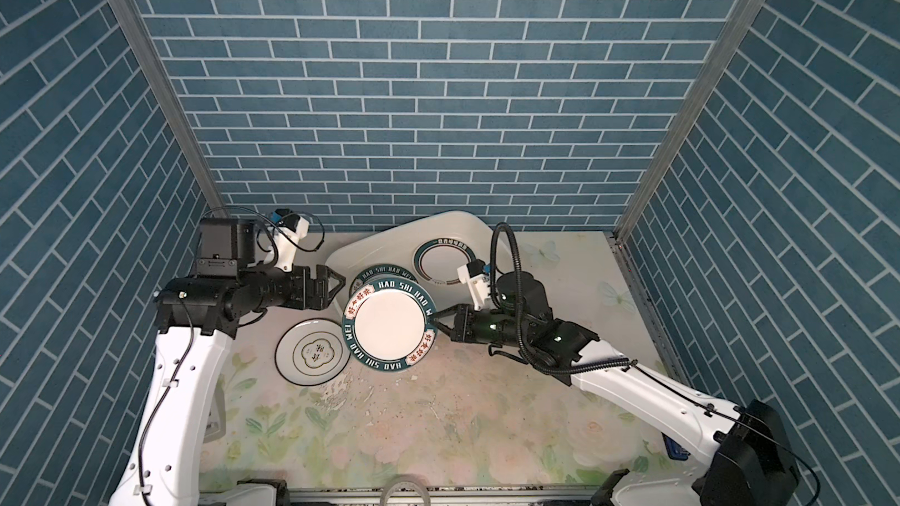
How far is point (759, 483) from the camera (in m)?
0.41
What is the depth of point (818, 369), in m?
0.67
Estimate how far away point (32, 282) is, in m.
0.60
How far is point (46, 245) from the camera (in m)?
0.63
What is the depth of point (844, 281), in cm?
62.3
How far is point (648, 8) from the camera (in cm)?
80.7
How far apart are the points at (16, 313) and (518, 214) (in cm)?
111.2
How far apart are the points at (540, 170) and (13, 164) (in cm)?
105.1
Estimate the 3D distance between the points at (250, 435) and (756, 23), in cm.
131.2
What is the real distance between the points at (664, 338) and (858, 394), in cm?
45.6
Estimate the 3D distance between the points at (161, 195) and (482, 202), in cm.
81.6
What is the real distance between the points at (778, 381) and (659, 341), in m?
0.31
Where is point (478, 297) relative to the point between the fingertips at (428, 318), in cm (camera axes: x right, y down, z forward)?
8.5, -4.3, -5.5
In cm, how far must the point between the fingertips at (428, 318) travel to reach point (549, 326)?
23.1
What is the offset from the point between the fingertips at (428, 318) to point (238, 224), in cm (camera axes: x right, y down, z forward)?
-25.0, -14.9, -24.7
